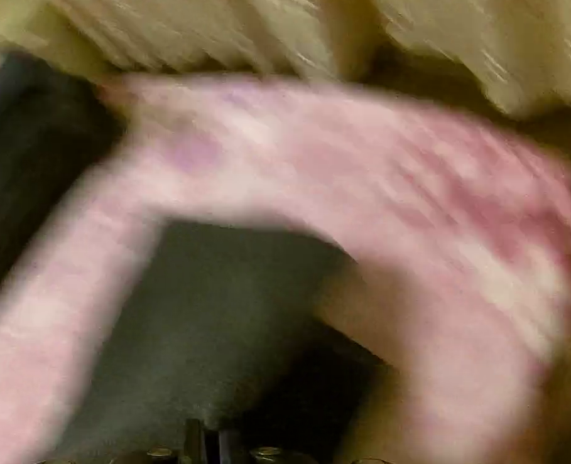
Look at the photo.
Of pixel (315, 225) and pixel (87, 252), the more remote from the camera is pixel (87, 252).
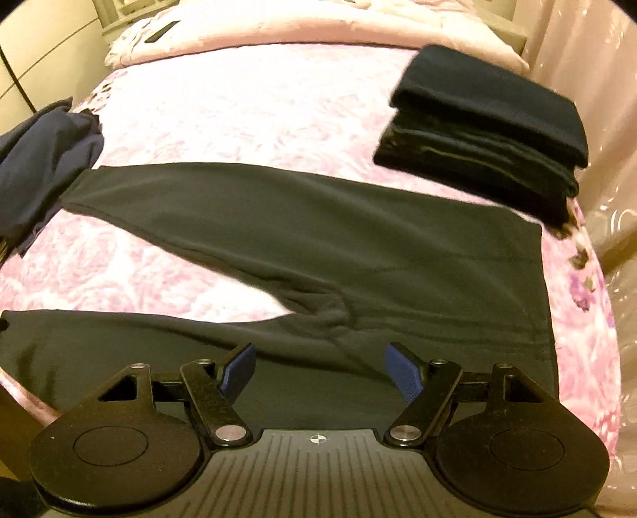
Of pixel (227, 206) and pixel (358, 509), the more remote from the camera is pixel (227, 206).
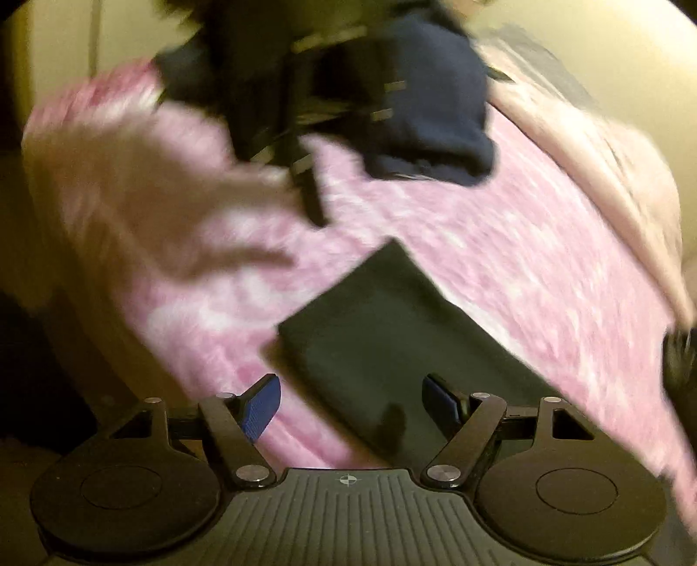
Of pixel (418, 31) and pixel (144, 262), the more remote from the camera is pixel (418, 31).
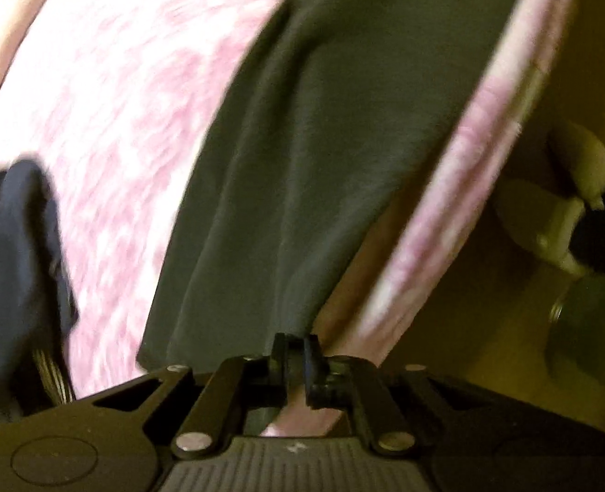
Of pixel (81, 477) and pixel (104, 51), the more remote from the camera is pixel (104, 51).
